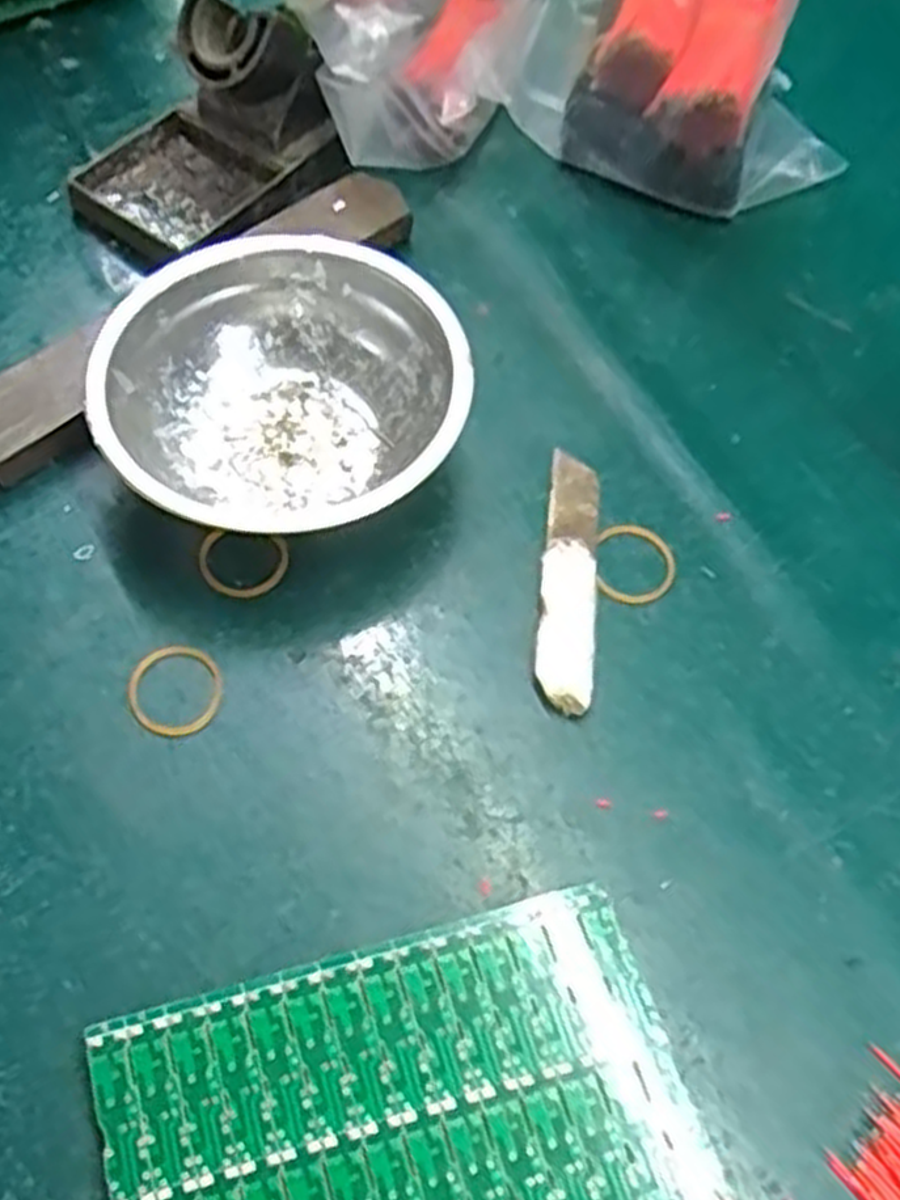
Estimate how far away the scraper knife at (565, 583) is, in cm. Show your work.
Edge pixels: (574, 457), (562, 713)
Real size across the line of sight ≈ 8.9 cm
Size in pixels = √((574 - 562)² + (713 - 457)²) = 256 px
Focal length ≈ 1020 px
Depth = focal length · real size / size in pixels = 1020 · 8.9 / 256 = 35.5 cm
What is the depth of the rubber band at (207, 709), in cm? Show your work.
Edge pixels: (126, 692), (223, 692)
Real size across the line of sight ≈ 3.2 cm
Size in pixels = 223 - 126 = 97 px
Depth = focal length · real size / size in pixels = 1020 · 3.2 / 97 = 33.6 cm
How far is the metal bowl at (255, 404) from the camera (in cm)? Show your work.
Edge pixels: (86, 384), (475, 384)
Real size across the line of sight ≈ 14.0 cm
Size in pixels = 475 - 86 = 389 px
Depth = focal length · real size / size in pixels = 1020 · 14.0 / 389 = 36.7 cm
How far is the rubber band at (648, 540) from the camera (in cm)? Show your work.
Edge pixels: (636, 524), (636, 607)
Real size across the line of sight ≈ 2.9 cm
Size in pixels = 607 - 524 = 83 px
Depth = focal length · real size / size in pixels = 1020 · 2.9 / 83 = 35.6 cm
